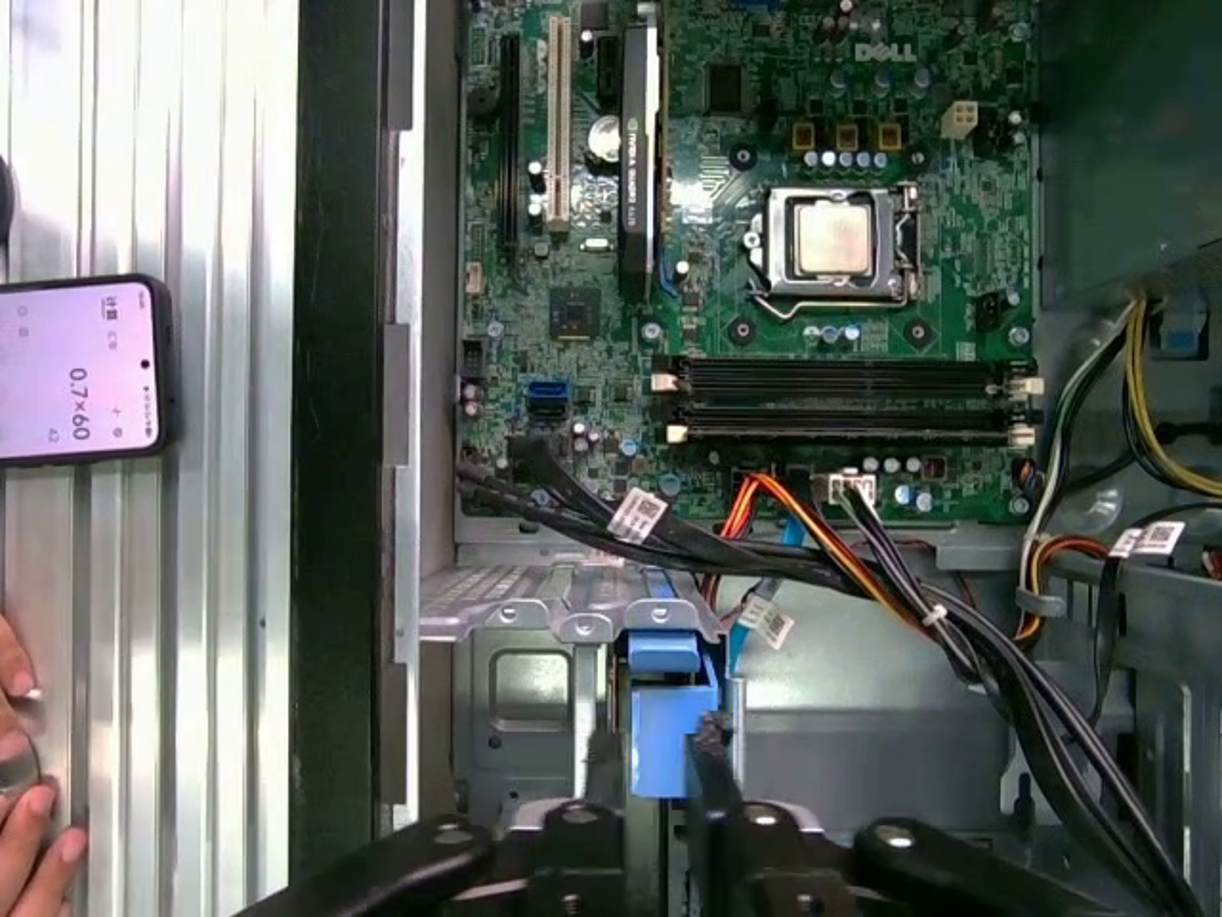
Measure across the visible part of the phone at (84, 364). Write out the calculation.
Physical span ≈ 8.0 cm
Edges: (78, 277), (92, 460)
Apparent span = √((92 − 78)² + (460 − 277)²) = 184 px
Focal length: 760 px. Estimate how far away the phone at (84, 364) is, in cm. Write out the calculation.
Depth = focal length × physical span / apparent span = 760 × 8.0 / 184 = 33.0 cm
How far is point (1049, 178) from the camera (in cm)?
32.4
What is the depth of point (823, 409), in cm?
31.2
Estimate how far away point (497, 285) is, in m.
0.320
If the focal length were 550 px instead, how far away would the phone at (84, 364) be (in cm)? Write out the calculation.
Depth = focal length × physical span / apparent span = 550 × 8.0 / 184 = 23.9 cm
